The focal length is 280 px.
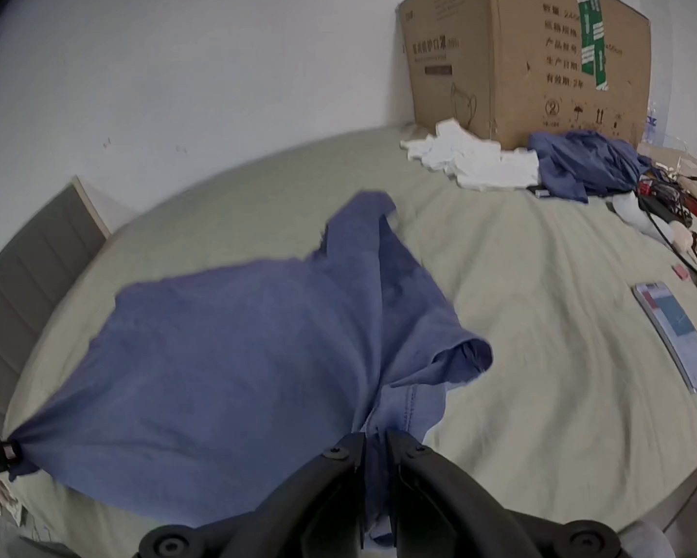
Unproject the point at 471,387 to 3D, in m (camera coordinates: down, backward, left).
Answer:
(0.080, -0.181, -0.091)

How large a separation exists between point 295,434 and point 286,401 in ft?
0.094

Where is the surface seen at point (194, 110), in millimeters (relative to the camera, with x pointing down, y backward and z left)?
(-657, -850, 603)

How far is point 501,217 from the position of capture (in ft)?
1.120

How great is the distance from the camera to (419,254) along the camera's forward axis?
313 mm

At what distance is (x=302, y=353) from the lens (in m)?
0.231

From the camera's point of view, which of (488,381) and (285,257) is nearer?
(488,381)

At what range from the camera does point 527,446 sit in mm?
136

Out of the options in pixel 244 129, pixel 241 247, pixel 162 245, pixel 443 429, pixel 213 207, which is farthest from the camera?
pixel 244 129

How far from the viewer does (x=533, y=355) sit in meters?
0.185

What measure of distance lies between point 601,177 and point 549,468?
514 millimetres

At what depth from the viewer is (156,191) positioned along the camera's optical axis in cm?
102.0

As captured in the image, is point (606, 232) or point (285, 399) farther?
point (606, 232)

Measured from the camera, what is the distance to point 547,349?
185mm

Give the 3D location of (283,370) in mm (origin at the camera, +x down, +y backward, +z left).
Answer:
(76, -225, 57)

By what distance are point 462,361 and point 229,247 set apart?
0.404 meters

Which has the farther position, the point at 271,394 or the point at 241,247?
the point at 241,247

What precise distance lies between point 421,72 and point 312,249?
2.534 ft

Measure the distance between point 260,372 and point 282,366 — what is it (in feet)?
0.075

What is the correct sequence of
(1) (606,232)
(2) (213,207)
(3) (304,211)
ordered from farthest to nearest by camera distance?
(2) (213,207) > (3) (304,211) > (1) (606,232)

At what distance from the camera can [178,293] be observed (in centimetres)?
35.5

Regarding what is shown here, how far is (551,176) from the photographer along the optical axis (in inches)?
14.63

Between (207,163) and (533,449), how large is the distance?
1.259 m
